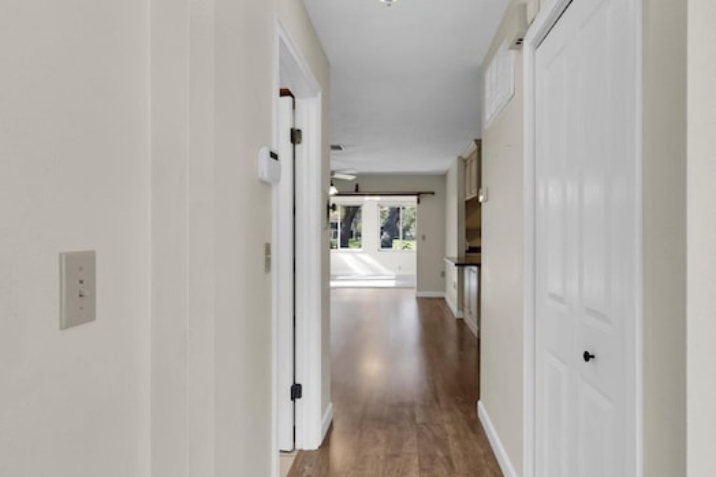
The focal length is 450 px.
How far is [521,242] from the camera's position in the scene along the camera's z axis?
79.8 inches

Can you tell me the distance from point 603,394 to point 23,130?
57.3 inches

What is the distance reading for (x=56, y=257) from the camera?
734 mm

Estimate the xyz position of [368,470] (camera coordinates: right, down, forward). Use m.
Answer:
(0.06, 1.23, 2.37)

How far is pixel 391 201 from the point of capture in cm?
1210

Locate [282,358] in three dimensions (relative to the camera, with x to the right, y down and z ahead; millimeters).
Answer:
(-432, 691, 2610)

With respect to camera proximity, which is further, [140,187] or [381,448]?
[381,448]

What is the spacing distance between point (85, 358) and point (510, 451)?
80.8 inches

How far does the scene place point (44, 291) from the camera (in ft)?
2.33

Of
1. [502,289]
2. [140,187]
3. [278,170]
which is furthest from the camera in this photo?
[502,289]

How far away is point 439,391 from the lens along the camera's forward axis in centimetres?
358

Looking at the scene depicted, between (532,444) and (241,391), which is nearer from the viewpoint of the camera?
(241,391)

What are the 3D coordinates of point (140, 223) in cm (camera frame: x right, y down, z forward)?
(-44, -3, 94)

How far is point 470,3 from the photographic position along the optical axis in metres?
2.22

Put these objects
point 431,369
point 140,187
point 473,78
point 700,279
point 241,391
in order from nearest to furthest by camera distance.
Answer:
point 700,279
point 140,187
point 241,391
point 473,78
point 431,369

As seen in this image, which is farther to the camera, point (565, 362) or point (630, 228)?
point (565, 362)

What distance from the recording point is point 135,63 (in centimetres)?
93

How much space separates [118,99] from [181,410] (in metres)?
0.66

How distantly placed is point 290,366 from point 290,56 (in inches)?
65.8

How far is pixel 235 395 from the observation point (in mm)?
1383

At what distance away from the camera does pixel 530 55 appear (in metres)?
1.87

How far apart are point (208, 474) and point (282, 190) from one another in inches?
65.6

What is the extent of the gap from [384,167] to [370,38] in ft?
18.1
